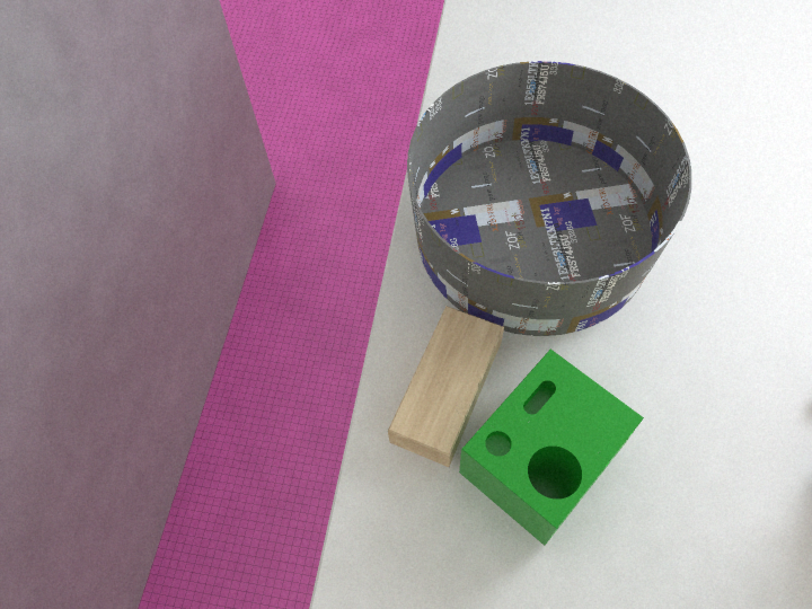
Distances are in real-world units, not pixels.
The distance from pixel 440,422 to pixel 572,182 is 27 centimetres.
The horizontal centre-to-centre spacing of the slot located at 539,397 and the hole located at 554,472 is 5 centimetres.
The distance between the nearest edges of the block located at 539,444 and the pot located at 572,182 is 4 centimetres.
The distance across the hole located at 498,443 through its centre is 2 centimetres.
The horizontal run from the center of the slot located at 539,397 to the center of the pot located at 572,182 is 18 centimetres.
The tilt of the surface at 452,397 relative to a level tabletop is 0 deg.
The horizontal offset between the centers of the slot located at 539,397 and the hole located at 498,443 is 5 centimetres.
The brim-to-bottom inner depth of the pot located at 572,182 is 9 centimetres.
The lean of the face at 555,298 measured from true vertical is 4 deg.
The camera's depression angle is 61 deg.
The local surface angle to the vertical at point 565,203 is 90 deg.
